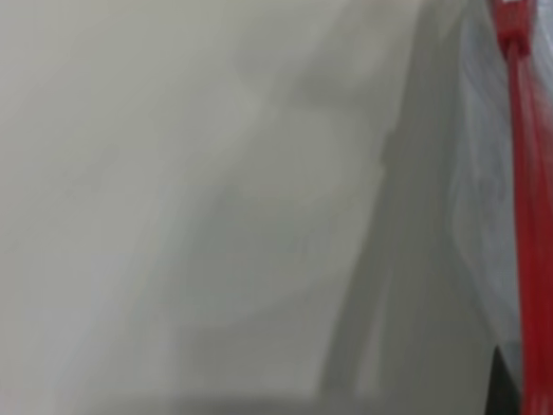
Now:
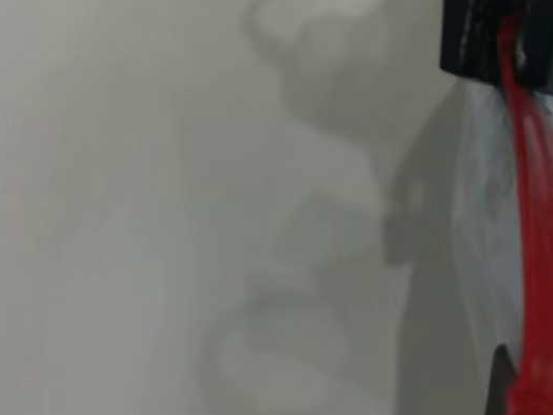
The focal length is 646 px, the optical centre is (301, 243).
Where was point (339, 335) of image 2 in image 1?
[347, 105]
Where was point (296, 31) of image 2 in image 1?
out of view
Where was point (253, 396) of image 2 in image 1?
[226, 137]
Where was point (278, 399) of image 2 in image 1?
[255, 150]
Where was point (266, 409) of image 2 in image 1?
[238, 155]
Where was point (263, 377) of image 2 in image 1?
[244, 121]
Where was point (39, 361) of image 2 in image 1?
out of view
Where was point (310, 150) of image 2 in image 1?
out of view
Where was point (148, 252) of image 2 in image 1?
out of view
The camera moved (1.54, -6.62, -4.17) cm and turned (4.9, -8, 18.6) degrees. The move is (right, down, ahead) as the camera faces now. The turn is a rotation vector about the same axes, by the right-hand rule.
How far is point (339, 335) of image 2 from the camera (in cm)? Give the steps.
In image 1: (347, 105)
Lens distortion: small
Without the rotation = (347, 105) rotated by (-4.9, 8, -18.6) degrees = (398, 137)
Parallax in y = 137 - 335 = -198 px
Pixels from centre = 137 - 243 = -106 px
Depth = (focal length * move down - pixels from centre * move ahead) / parallax = (646 * (-6.62) - (-106) * (-4.17)) / (-198) = (-4276.52 - 442.02) / (-198) = -4718.54 / (-198) = 23.8 cm
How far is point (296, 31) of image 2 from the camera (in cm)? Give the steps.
In image 1: out of view, so can't triangulate
Depth: about 29.0 cm
